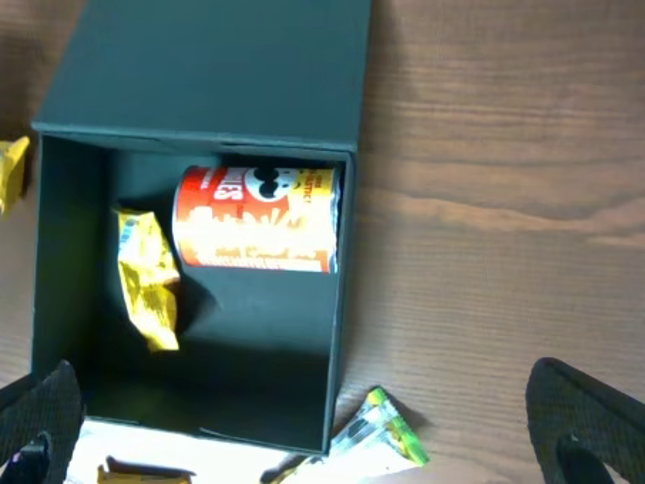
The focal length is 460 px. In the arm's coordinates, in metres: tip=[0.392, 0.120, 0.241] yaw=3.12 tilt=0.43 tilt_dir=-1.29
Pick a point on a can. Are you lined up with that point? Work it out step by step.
Can: pixel (258, 217)
Going straight down, the gripper lands at: (339, 281)
Gap right in the picture ≈ -0.049 m
Gap up in the picture ≈ 0.038 m
Picture right, in the arm's axes = (cos(yaw), sin(yaw)) = (cos(3.12), sin(3.12)) = (-1.000, 0.022)
Picture up, in the arm's axes = (-sin(yaw), cos(yaw)) = (-0.022, -1.000)
Move = gap right * picture right + gap up * picture up = -0.049 * (-1.000, 0.022) + 0.038 * (-0.022, -1.000) = (0.048, -0.039) m
Target = tip + move = (0.392, 0.120) + (0.048, -0.039) = (0.440, 0.081) m
Distance to move = sqrt(0.048^2 + (-0.039)^2) = 0.062 m
Lined up (within 0.02 m)? 0.062 >= 0.02, so no
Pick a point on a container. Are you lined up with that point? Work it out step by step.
Container: pixel (59, 242)
Going straight down, the gripper lands at: (339, 281)
Gap right in the picture ≈ -0.186 m
Gap up in the picture ≈ 0.021 m
Picture right, in the arm's axes = (cos(yaw), sin(yaw)) = (cos(3.12), sin(3.12)) = (-1.000, 0.022)
Picture up, in the arm's axes = (-sin(yaw), cos(yaw)) = (-0.022, -1.000)
Move = gap right * picture right + gap up * picture up = -0.186 * (-1.000, 0.022) + 0.021 * (-0.022, -1.000) = (0.186, -0.025) m
Target = tip + move = (0.392, 0.120) + (0.186, -0.025) = (0.578, 0.095) m
Distance to move = sqrt(0.186^2 + (-0.025)^2) = 0.188 m
Lined up (within 0.02 m)? 0.188 >= 0.02, so no
